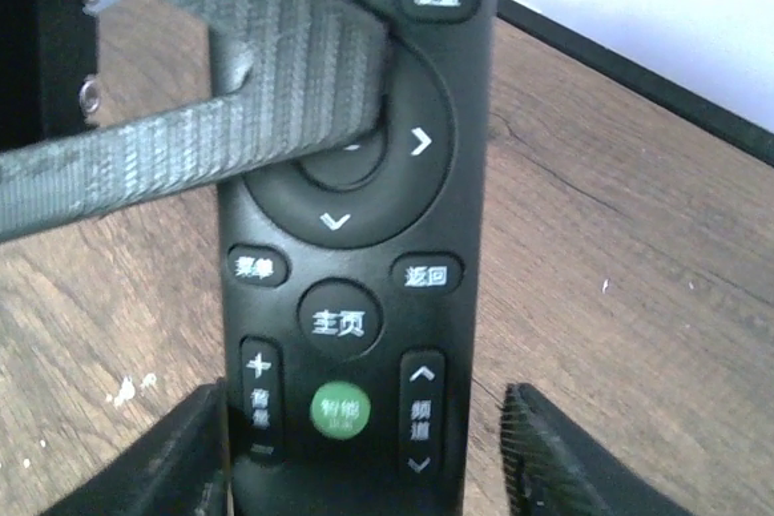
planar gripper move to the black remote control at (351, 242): 0.5cm left; 3.9cm up
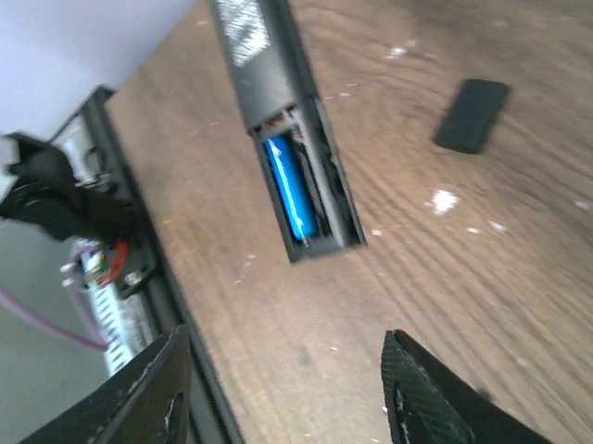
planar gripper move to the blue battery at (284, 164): 0.7cm left; 3.0cm up
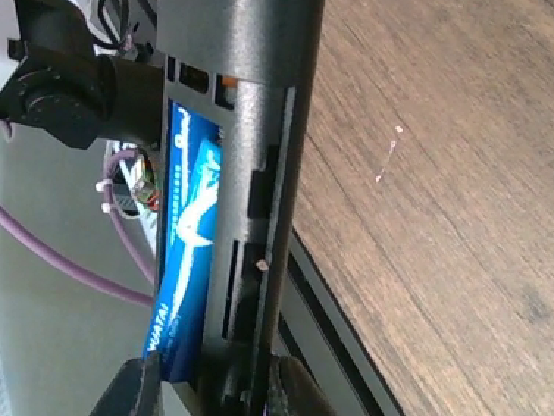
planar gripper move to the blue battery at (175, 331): 1.0cm left; 1.0cm up
